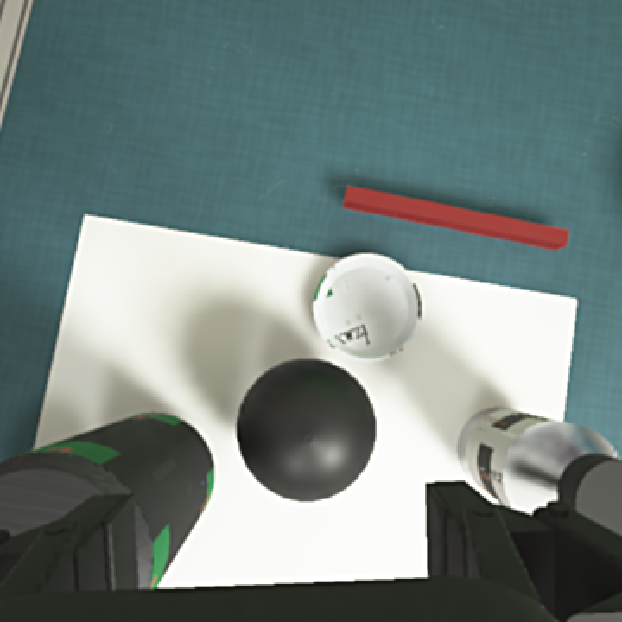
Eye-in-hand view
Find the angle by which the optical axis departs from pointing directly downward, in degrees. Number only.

6

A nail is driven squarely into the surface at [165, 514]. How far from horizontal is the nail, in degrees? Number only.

0

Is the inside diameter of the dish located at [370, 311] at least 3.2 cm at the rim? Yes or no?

yes

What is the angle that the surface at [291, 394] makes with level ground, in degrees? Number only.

36

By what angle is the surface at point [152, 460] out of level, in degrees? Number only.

90

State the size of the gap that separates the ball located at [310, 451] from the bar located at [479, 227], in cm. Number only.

8.8

